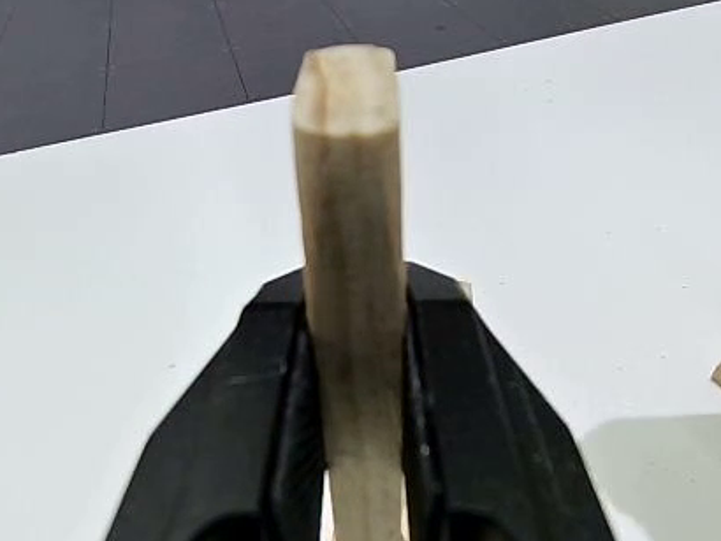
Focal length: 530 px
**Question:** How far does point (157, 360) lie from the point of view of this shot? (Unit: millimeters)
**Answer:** 241 mm

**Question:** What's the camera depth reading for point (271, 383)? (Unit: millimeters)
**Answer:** 66 mm

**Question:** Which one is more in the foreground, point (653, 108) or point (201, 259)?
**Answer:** point (201, 259)

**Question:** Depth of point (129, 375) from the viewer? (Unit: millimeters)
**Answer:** 237 mm

